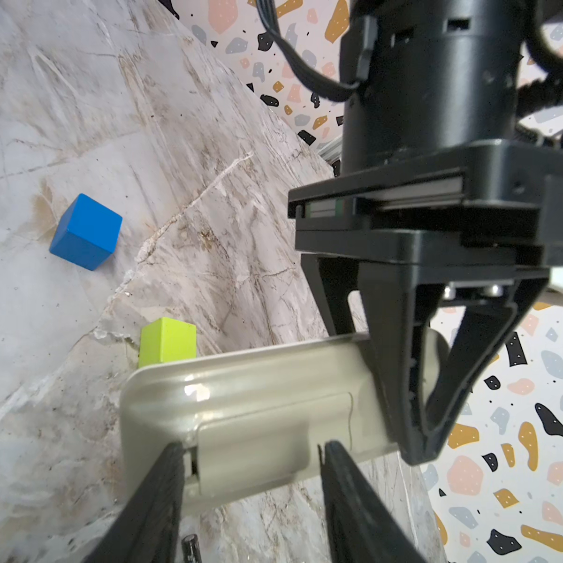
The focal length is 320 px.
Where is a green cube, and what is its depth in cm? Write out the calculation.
Position in the image: (166, 337)
Edge pixels: (141, 344), (196, 334)
Apparent size = sqrt((196 - 141)^2 + (344 - 334)^2) = 56 px
True size: about 3.9 cm
Depth = focal length * true size / apparent size = 320 * 3.9 / 56 = 22.3 cm
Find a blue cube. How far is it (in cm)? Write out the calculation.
Position in the image: (85, 237)
Edge pixels: (73, 263), (102, 205)
Apparent size = sqrt((102 - 73)^2 + (263 - 205)^2) = 65 px
True size: about 4.0 cm
Depth = focal length * true size / apparent size = 320 * 4.0 / 65 = 19.7 cm
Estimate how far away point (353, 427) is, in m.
0.116
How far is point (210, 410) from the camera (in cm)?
9.6
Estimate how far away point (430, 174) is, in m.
0.082
